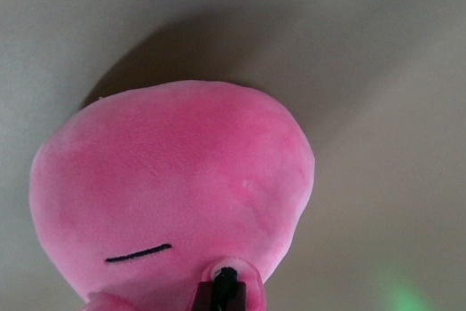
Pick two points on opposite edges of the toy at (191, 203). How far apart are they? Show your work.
Physical size ≈ 15.5 cm
Endpoints: (38, 236), (312, 178)
Size in pixels = √((312 − 38)² + (236 − 178)²) = 280 px
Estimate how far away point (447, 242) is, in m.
0.404
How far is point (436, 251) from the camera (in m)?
0.414
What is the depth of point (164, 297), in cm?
15.9
